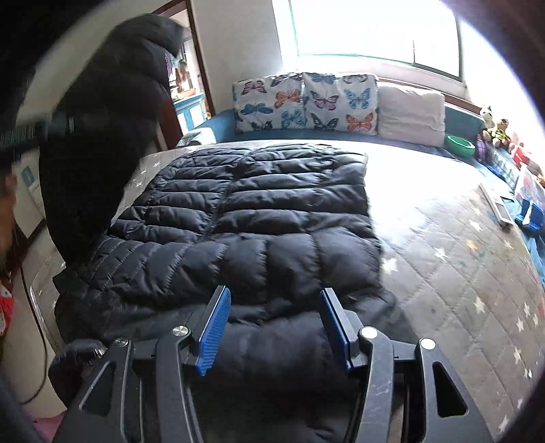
### Do you see a black quilted puffer jacket anywhere?
yes

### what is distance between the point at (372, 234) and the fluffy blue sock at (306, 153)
I can't spot any fluffy blue sock.

### Range to the white pillow at (410, 114)?
122 centimetres

